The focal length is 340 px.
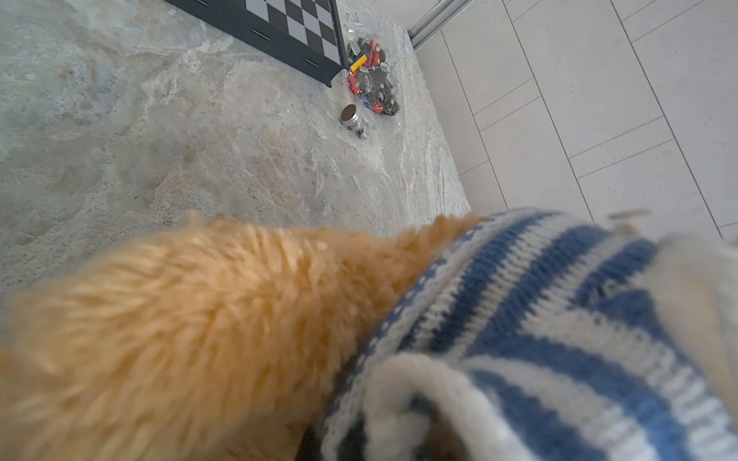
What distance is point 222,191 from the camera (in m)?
0.305

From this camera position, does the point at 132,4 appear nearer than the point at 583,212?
Yes

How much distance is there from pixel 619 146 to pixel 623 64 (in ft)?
0.403

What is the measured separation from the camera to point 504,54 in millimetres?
733

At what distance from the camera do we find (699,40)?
580 mm

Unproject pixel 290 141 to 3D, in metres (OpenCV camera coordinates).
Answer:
(-0.095, -0.096, 0.396)

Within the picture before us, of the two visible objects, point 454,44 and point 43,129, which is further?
point 454,44

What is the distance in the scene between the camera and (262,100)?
0.382 metres

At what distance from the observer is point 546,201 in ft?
2.326

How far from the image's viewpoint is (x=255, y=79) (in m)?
0.386

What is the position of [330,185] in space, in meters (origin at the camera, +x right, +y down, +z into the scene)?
(-0.051, -0.051, 0.423)

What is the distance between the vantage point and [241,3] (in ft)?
1.158

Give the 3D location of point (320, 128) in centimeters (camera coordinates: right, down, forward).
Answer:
(-6.7, -12.2, 44.4)

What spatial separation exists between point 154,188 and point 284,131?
0.168 m

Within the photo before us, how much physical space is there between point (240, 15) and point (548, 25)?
0.581m

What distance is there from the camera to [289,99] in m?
0.418

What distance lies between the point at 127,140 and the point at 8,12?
4.28 inches

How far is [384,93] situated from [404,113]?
99mm

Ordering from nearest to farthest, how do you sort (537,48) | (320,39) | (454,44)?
(320,39)
(537,48)
(454,44)

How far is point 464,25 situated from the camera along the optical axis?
77.5 cm

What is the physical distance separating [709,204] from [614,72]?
9.34 inches

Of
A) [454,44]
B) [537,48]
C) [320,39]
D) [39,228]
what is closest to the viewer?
[39,228]
